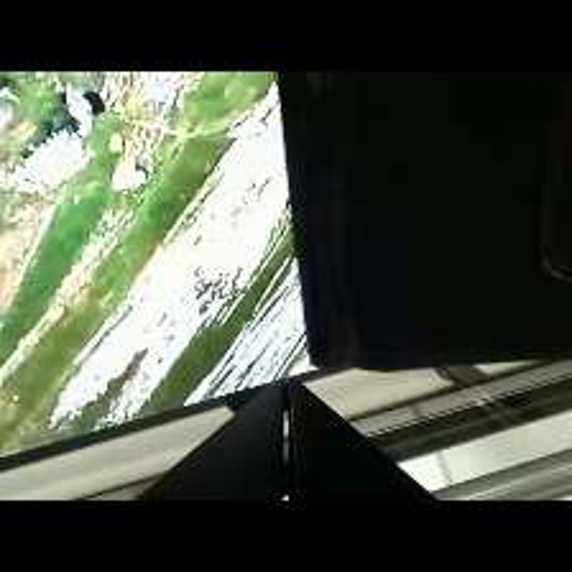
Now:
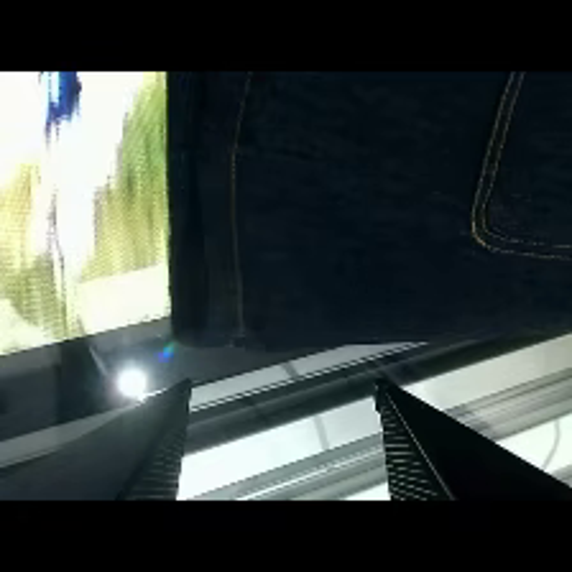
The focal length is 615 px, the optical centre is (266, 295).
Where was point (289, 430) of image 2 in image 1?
[428, 455]
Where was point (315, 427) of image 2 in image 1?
[451, 454]
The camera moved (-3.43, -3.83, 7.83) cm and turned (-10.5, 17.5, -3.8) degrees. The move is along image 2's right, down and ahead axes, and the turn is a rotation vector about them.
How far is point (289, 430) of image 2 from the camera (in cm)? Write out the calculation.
In image 1: (428, 455)
Lens distortion: small
Without the rotation = (428, 455) rotated by (10.5, -17.5, 3.8) degrees = (228, 339)
Parallax in y = 339 - 430 = -91 px
Pixels from centre = 339 - 295 = 44 px
Depth = (focal length * move down - pixels from centre * move ahead) / parallax = (615 * (-3.83) - 44 * 7.83) / (-91) = (-2355.45 - 344.52) / (-91) = -2699.97 / (-91) = 29.7 cm
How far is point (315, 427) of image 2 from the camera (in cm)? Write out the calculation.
In image 1: (451, 454)
Lens distortion: small
Without the rotation = (451, 454) rotated by (10.5, -17.5, 3.8) degrees = (249, 338)
Parallax in y = 338 - 427 = -89 px
Pixels from centre = 338 - 295 = 43 px
Depth = (focal length * move down - pixels from centre * move ahead) / parallax = (615 * (-3.83) - 43 * 7.83) / (-89) = (-2355.45 - 336.69) / (-89) = -2692.14 / (-89) = 30.2 cm
